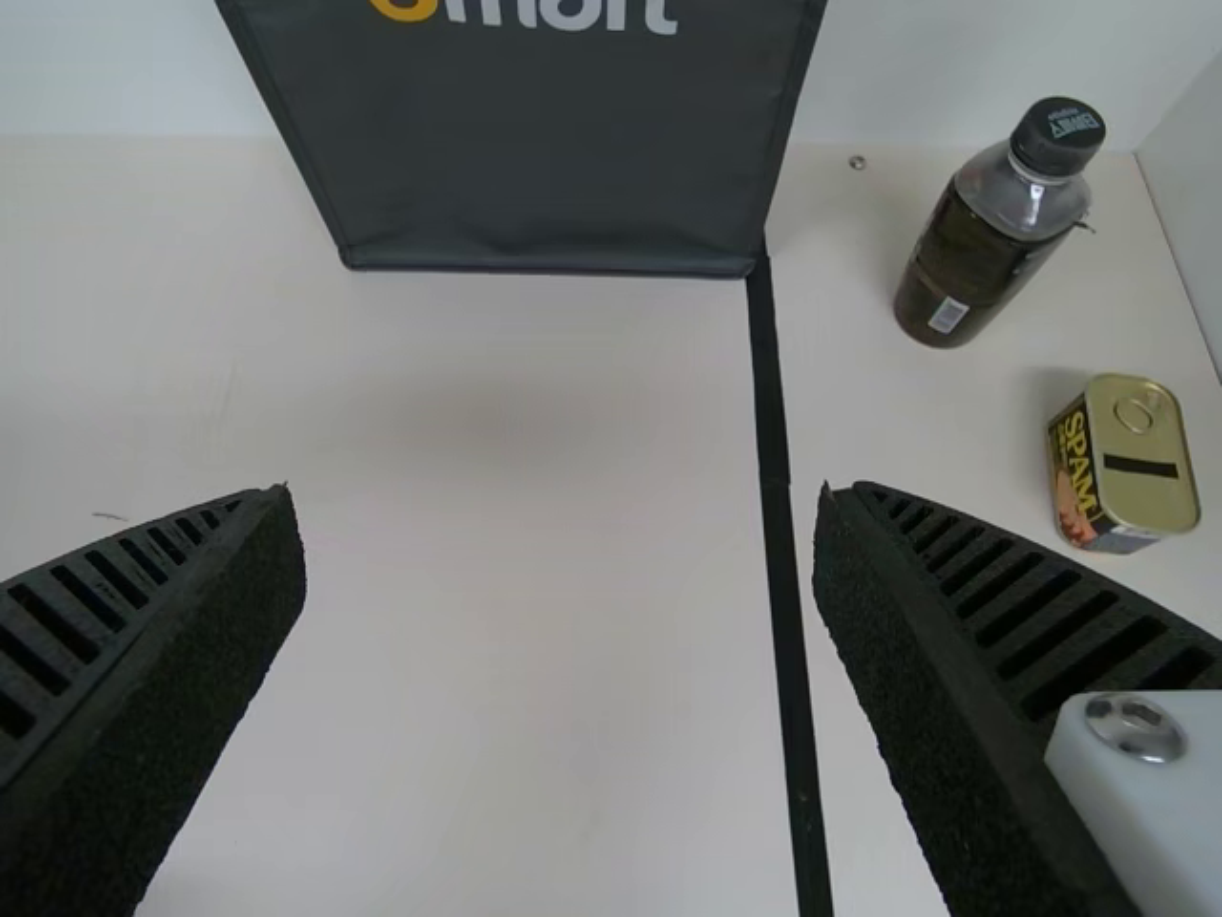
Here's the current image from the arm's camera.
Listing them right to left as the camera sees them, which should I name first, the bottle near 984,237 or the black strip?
the bottle
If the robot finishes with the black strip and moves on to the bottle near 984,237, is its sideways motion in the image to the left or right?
right
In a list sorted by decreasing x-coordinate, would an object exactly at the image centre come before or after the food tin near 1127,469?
after
